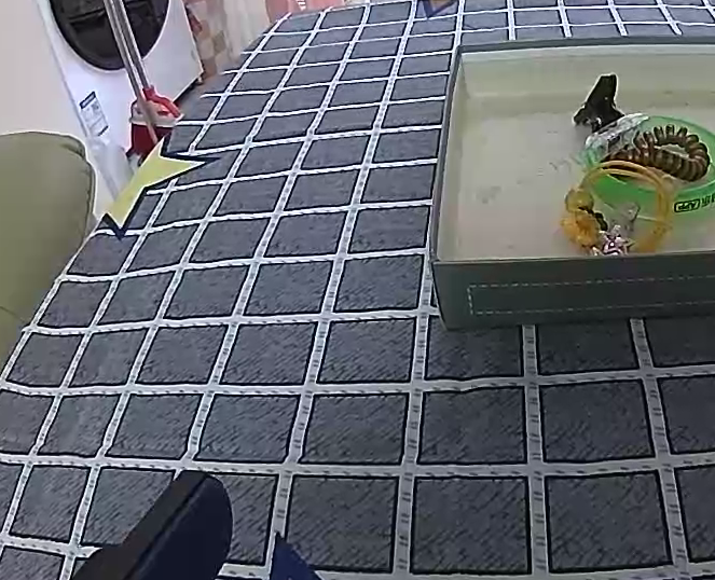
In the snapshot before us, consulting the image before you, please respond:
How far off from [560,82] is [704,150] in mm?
115

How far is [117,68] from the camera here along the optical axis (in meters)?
1.585

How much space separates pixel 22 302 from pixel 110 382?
31.2cm

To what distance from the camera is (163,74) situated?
178.0 cm

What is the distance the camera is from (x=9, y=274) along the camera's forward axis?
1.795 ft

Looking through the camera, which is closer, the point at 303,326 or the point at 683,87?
the point at 303,326

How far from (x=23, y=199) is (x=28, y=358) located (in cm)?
36.1

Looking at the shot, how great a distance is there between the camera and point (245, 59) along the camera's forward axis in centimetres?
53.4

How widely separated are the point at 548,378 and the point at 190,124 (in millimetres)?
335

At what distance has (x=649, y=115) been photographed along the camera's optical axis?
0.347 meters

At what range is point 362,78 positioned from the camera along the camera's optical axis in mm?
461

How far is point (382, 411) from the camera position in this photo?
0.241m

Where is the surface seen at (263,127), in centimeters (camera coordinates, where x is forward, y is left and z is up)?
(43.4, 6.5, 10.7)

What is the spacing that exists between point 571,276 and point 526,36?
12.09 inches

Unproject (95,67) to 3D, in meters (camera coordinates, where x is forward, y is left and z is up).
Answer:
(1.517, 0.679, 0.540)

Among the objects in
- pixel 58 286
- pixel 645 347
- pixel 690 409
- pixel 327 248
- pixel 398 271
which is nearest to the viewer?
pixel 690 409

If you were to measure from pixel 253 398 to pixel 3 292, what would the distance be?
0.392 meters

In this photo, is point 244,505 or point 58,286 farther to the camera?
point 58,286

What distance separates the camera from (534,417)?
22.2 cm

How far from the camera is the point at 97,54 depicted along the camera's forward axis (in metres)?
1.502

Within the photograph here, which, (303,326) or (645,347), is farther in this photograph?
(303,326)

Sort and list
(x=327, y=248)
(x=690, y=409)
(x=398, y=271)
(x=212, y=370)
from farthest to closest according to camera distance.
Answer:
(x=327, y=248), (x=398, y=271), (x=212, y=370), (x=690, y=409)

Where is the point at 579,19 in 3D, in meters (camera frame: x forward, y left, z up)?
(0.478, -0.169, 0.218)
